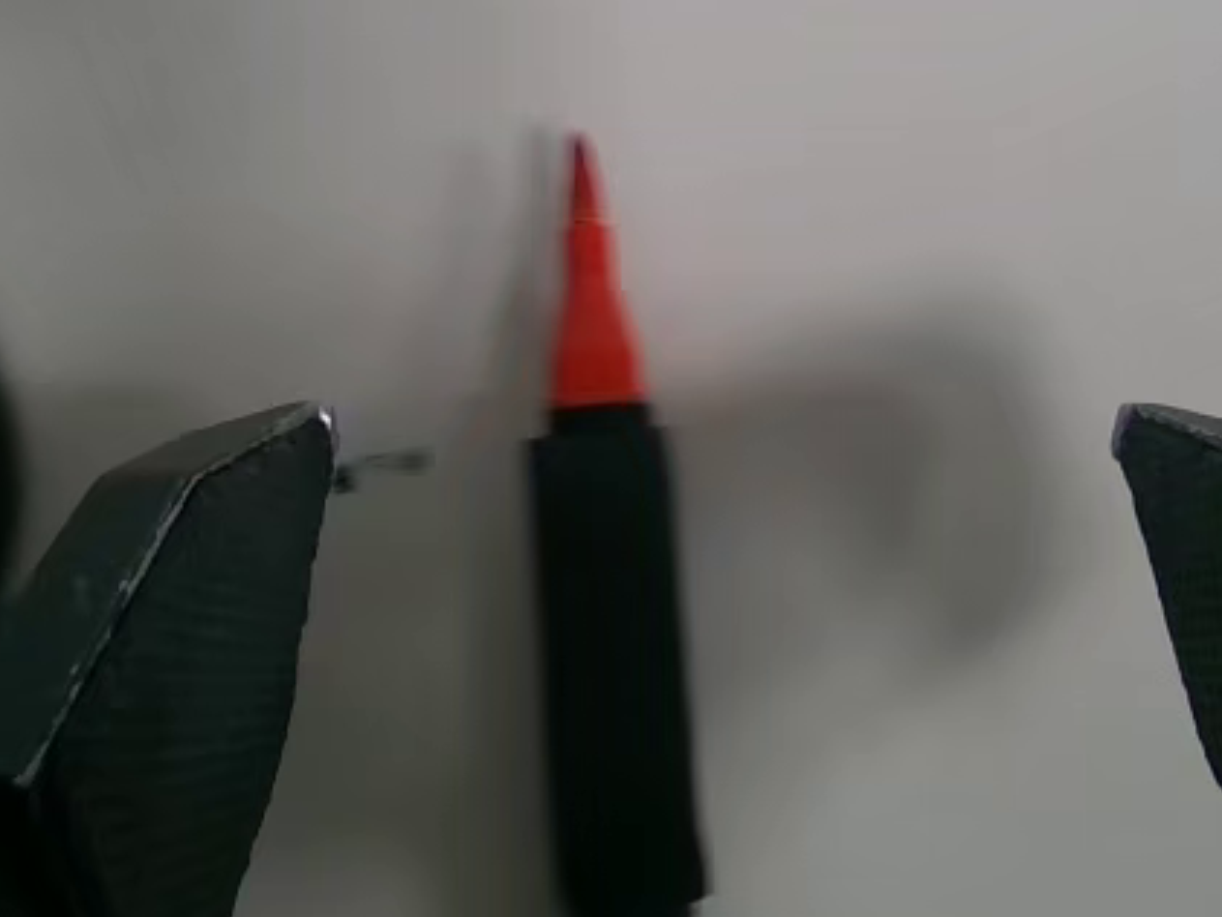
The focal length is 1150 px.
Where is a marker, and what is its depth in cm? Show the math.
Location: (616, 654)
Edge pixels: (537, 592), (676, 581)
Size in the image = √((676 − 537)² + (592 − 581)²) = 139 px
Actual size ≈ 1.3 cm
Distance from the camera = focal length × actual size ÷ size in the image = 1150 × 1.3 ÷ 139 = 10.8 cm
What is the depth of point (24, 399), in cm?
11.4
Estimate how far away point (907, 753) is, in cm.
10.6
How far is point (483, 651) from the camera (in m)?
0.109
